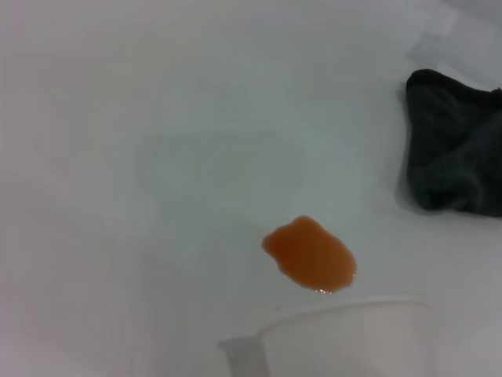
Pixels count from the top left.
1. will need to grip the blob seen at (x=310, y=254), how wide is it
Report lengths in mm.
Probably around 48 mm.
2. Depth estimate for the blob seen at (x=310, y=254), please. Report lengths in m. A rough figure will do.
Roughly 0.26 m.
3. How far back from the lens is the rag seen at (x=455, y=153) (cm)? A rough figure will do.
I'd say 29 cm.
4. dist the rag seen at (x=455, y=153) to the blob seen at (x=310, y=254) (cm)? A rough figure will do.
Around 11 cm.
